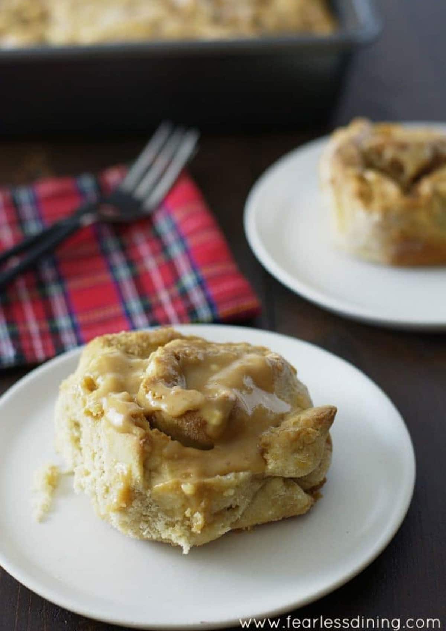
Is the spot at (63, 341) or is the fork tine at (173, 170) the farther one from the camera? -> fork tine at (173, 170)
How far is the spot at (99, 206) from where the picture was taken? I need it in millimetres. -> 557
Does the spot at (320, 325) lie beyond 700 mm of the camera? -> no
